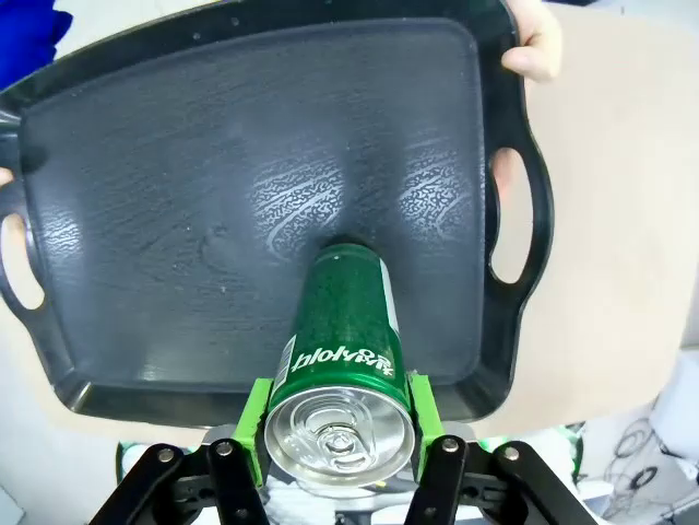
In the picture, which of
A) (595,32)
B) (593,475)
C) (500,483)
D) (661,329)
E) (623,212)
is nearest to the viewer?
(500,483)

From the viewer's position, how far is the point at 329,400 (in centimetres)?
11.2

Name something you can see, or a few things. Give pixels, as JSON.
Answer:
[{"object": "can", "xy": [341, 317]}, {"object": "tray", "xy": [187, 164]}]

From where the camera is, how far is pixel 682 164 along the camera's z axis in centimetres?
38.7

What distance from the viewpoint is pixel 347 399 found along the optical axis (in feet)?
0.365

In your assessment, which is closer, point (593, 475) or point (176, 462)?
point (176, 462)

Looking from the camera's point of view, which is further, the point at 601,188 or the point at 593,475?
the point at 593,475

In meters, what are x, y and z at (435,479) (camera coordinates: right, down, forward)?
(0.020, 0.049, 0.084)

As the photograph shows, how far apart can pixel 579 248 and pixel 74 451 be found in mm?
2748

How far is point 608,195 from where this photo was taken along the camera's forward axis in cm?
41.2

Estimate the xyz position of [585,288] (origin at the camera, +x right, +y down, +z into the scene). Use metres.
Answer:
(0.308, 0.020, 0.457)

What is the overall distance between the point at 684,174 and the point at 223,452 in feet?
1.972

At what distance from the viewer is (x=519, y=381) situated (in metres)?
0.511

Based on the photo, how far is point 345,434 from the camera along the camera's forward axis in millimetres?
113

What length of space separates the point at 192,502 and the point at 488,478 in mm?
79

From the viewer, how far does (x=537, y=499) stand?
0.246 feet

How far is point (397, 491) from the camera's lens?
0.789 metres

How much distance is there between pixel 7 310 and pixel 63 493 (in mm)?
2783
